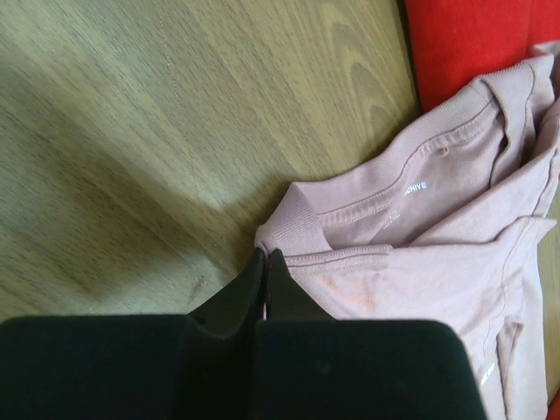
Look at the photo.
From the lens, the point at (23, 180) is about 11.1 cm away.
The camera sees the point at (111, 55) at a depth of 11.5 cm.
The camera is separated from the point at (158, 202) by 13.6 cm.
Comparing the point at (24, 33) and the point at (463, 101), the smaller distance from the camera belongs to the point at (24, 33).
